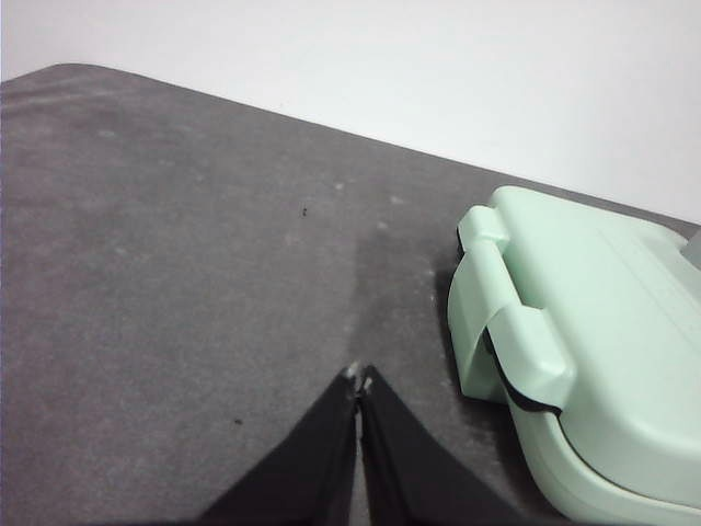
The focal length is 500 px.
Pick the nearer of the spot at pixel column 91, row 220 and the spot at pixel column 291, row 459. The spot at pixel column 291, row 459.
What's the distance between the spot at pixel column 291, row 459 and the spot at pixel column 310, row 413? 1.6cm.
How much distance separates the camera from the spot at pixel column 301, row 230? 42.6cm.
